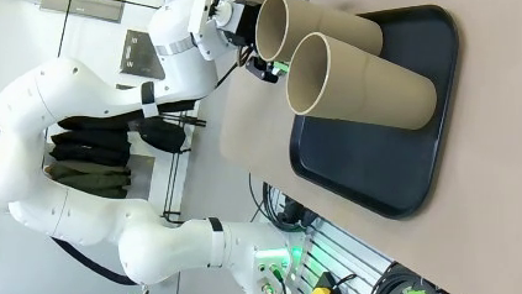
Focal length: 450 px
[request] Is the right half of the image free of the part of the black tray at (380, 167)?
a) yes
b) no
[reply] b
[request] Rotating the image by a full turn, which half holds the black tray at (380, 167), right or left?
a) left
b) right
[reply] b
